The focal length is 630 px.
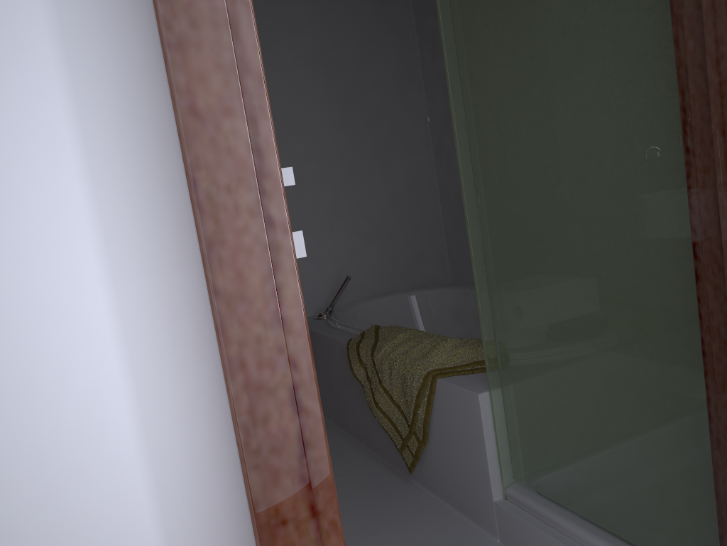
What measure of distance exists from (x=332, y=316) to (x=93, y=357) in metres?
2.61

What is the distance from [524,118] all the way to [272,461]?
1.15 meters

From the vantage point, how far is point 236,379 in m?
0.55

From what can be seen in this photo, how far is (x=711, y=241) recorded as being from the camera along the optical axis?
39.2 inches

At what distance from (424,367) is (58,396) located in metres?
1.60

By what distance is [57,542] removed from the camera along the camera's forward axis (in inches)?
21.6

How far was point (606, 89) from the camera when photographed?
4.11 ft

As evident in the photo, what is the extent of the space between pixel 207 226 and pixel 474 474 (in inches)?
62.1

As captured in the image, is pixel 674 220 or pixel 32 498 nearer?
pixel 32 498

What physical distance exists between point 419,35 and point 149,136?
333cm

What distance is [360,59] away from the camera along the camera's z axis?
3.50 meters

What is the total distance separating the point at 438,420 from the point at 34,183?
1695mm

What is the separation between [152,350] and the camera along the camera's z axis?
57 cm

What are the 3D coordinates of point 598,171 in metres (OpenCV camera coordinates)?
(0.49, -0.21, 1.31)

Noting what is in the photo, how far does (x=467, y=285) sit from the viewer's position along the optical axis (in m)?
3.63

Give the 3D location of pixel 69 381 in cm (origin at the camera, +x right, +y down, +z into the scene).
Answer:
(-25, 9, 55)

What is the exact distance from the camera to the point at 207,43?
529 mm

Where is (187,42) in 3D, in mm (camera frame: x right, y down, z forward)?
(-146, -191, 522)

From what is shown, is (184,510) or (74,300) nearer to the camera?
(74,300)

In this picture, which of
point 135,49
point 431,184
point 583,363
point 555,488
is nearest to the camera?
point 135,49

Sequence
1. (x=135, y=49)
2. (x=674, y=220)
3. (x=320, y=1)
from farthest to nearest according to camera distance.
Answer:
(x=320, y=1)
(x=674, y=220)
(x=135, y=49)

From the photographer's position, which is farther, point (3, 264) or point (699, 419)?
point (699, 419)

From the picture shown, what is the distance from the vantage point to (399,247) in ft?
12.0
